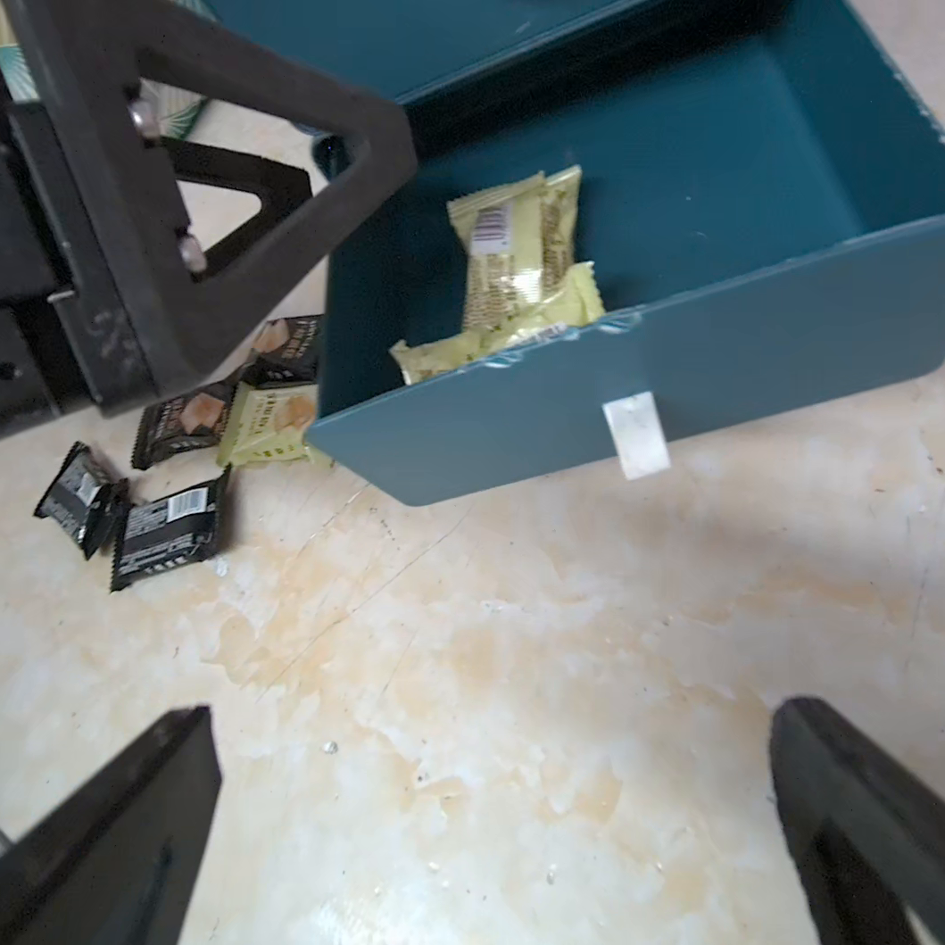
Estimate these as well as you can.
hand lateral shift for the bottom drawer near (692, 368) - right 2 in
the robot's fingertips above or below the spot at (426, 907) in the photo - above
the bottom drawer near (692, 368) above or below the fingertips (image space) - above
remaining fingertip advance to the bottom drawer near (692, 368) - 4 in
